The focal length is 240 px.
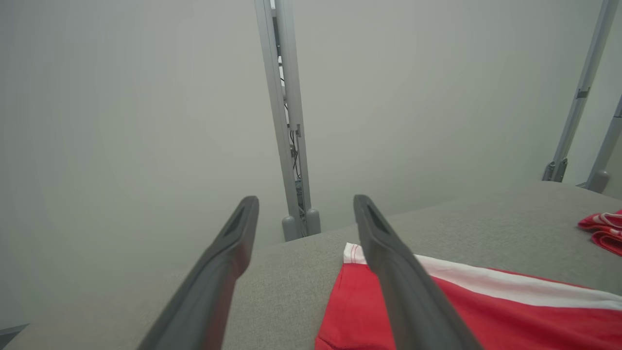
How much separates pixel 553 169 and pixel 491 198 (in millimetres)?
642

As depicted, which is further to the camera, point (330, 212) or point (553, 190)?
point (330, 212)

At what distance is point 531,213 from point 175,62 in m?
0.721

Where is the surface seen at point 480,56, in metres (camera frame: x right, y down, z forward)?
(0.467, -0.309, 0.633)

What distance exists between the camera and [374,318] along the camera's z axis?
9.11 inches

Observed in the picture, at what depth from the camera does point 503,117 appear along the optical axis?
2.367 feet

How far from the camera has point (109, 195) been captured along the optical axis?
53.8cm

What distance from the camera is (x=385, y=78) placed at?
60.1 cm

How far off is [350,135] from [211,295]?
1.982 feet

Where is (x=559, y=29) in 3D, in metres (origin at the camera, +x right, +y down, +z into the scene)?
(0.740, -0.415, 0.653)

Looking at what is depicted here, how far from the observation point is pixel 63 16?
1.316ft

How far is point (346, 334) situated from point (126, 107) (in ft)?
1.852

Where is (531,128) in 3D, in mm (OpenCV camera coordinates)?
(735, -137, 761)

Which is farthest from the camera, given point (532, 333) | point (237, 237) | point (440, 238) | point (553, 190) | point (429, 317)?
point (553, 190)

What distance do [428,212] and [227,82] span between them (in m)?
0.486

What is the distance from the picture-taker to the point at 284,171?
2.046 ft

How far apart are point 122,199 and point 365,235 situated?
0.650 m

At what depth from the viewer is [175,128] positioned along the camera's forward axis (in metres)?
0.523

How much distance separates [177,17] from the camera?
1.486 ft

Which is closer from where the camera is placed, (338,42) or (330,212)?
(338,42)

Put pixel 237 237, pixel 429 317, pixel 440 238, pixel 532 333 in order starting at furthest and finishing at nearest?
pixel 440 238
pixel 532 333
pixel 237 237
pixel 429 317

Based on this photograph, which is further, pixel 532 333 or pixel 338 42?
pixel 338 42

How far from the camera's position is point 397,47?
58.0 centimetres
